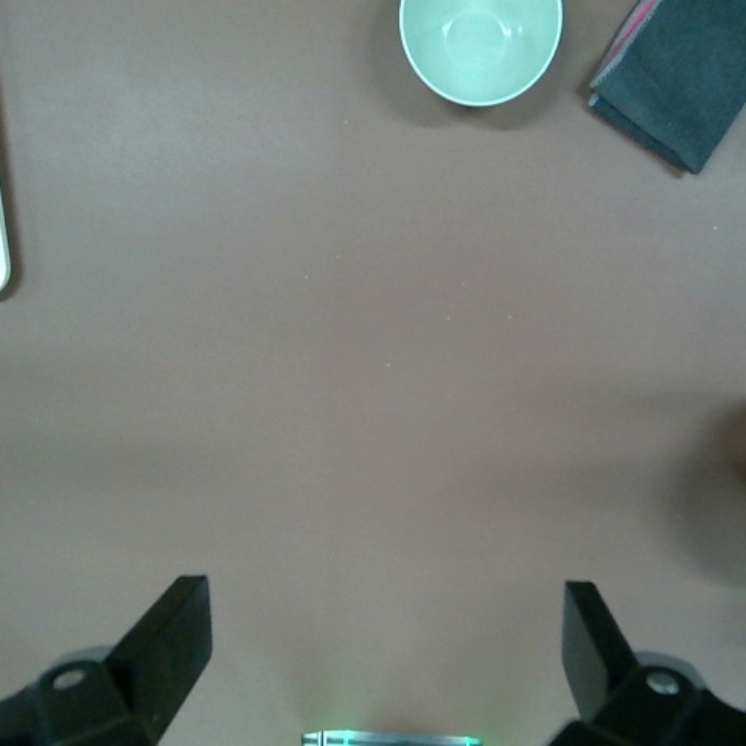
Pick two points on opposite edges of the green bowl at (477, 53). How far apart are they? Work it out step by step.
Physical span ≈ 11.2 cm
Opposite edges: (406, 53), (554, 53)
Span in pixels = 554 - 406 = 148 px
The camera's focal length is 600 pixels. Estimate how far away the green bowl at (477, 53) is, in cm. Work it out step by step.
Depth = focal length * physical span / span in pixels = 600 * 11.2 / 148 = 45.4 cm
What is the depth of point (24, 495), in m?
0.579
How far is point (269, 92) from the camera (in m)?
0.497
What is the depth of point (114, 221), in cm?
52.0
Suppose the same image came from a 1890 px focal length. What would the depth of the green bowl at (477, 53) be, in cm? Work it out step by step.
Depth = focal length * physical span / span in pixels = 1890 * 11.2 / 148 = 143.0 cm
